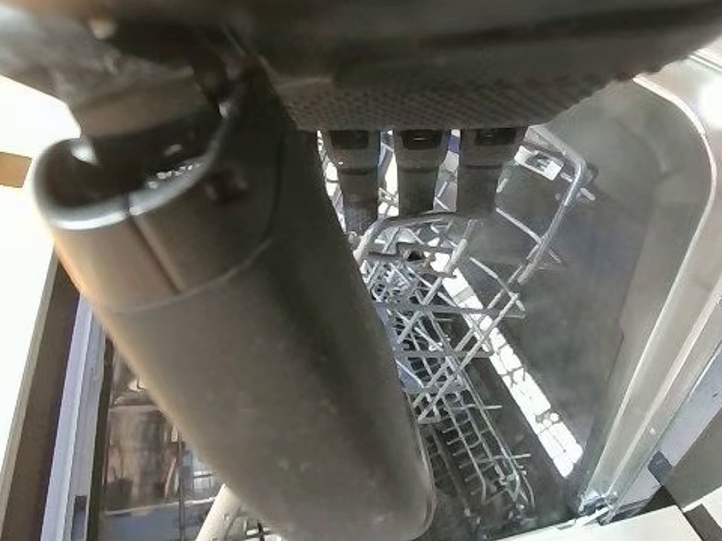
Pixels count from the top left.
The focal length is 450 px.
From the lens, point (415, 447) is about 8.3 cm away.
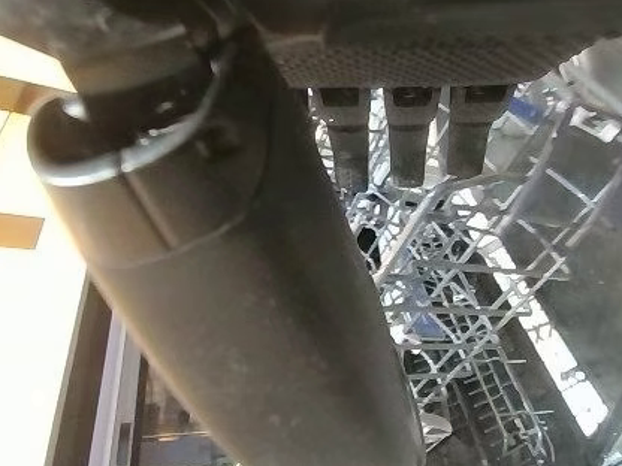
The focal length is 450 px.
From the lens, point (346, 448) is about 7.6 cm away.
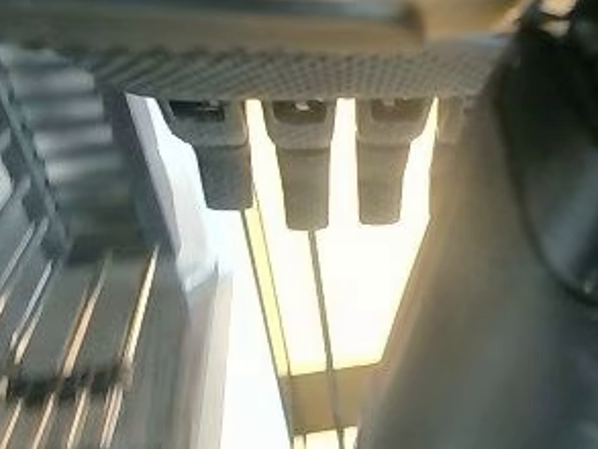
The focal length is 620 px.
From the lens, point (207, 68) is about 8.3 cm away.
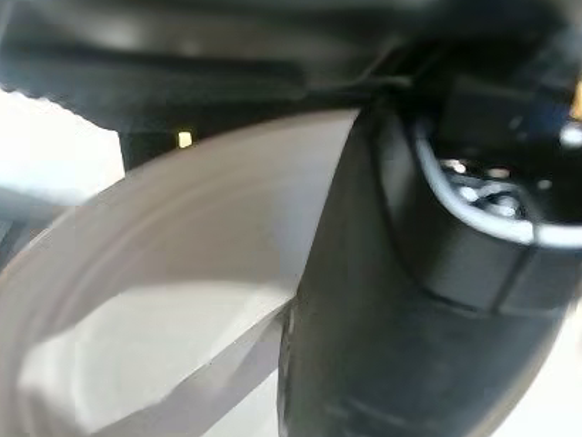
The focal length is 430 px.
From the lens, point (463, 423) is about 6.6 cm away.
